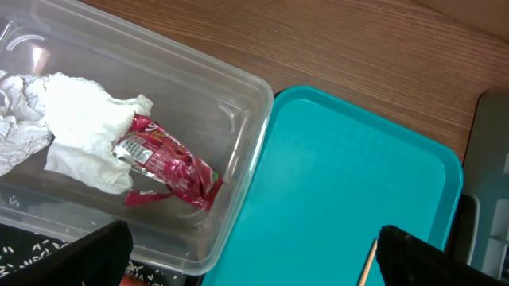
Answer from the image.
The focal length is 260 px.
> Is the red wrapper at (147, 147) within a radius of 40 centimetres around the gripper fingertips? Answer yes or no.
Yes
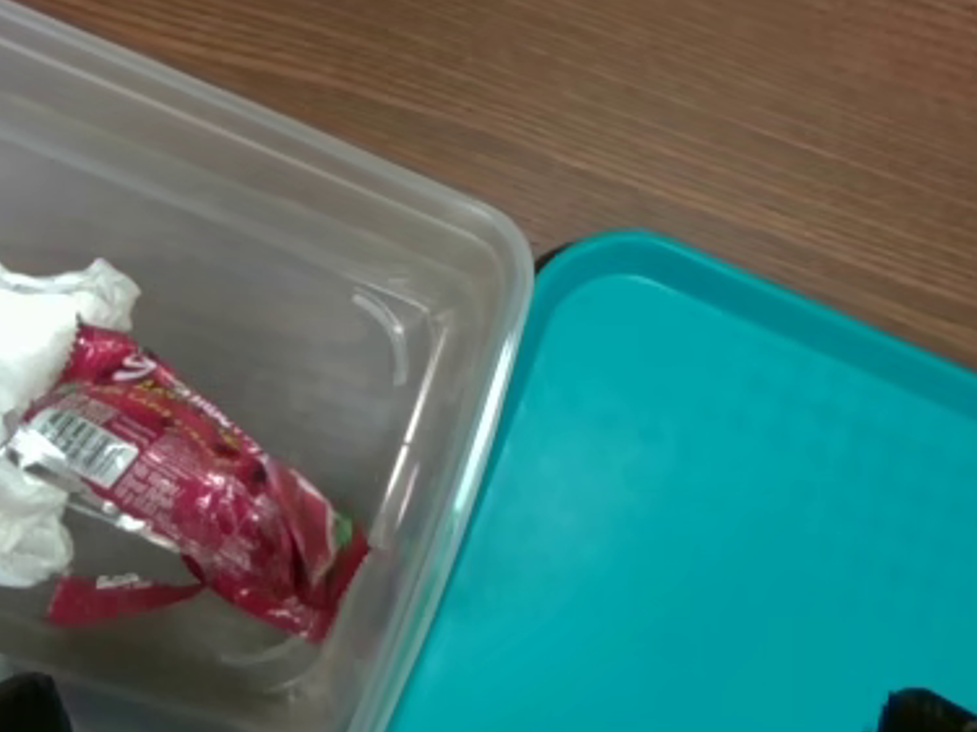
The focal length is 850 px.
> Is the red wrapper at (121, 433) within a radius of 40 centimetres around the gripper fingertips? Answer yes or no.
Yes
